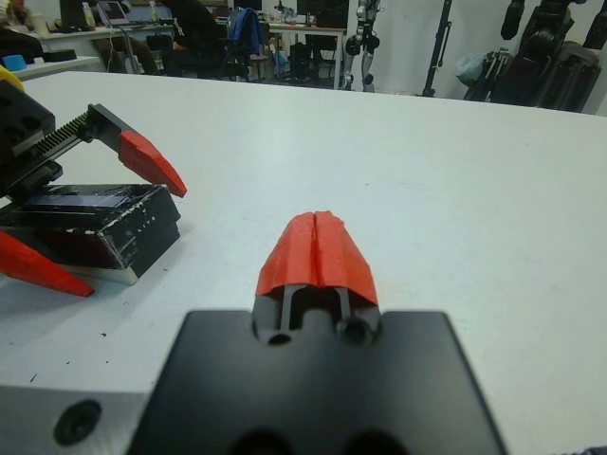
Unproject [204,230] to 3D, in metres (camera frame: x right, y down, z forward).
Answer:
(-0.078, -0.011, 0.203)

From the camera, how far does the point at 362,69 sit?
2.231m

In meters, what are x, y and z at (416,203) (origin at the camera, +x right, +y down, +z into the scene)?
(0.087, -0.035, 0.237)

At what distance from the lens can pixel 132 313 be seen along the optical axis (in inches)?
5.76

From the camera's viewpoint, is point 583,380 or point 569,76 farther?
point 569,76

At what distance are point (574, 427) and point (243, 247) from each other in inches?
7.21

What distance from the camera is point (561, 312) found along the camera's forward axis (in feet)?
0.494

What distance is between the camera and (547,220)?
0.223 meters

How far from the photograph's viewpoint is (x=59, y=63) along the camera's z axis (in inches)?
30.52

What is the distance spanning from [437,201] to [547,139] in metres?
0.273

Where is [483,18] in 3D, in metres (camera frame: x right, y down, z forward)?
(1.285, -1.714, 2.088)

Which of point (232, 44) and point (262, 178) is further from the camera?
point (232, 44)

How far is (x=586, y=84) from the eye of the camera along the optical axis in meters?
1.944

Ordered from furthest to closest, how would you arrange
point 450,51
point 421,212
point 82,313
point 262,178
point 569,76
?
1. point 450,51
2. point 569,76
3. point 262,178
4. point 421,212
5. point 82,313

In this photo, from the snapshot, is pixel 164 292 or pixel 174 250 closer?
pixel 164 292

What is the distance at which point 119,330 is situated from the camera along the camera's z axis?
0.138 metres

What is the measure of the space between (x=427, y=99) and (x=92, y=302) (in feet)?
1.980

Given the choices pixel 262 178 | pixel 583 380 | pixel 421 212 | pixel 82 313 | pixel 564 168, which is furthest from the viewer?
pixel 564 168

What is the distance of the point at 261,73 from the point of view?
2.860m

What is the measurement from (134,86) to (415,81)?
8.273 ft

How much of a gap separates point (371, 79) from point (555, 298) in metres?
2.583

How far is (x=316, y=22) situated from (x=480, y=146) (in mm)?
2804

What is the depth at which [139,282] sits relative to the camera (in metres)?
0.163
